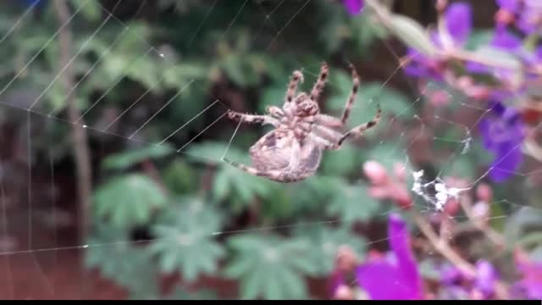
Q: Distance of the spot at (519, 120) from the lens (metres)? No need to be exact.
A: Looks like 0.38 m.
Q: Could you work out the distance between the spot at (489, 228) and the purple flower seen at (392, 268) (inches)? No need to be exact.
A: Roughly 3 in in a straight line.
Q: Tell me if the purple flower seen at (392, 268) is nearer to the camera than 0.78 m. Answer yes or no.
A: Yes
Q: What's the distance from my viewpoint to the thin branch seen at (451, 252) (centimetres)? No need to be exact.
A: Roughly 37 cm from the viewpoint.
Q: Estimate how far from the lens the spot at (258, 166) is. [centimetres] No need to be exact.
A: That's 33 cm.
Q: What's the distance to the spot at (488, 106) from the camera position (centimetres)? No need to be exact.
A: It's 40 cm away.
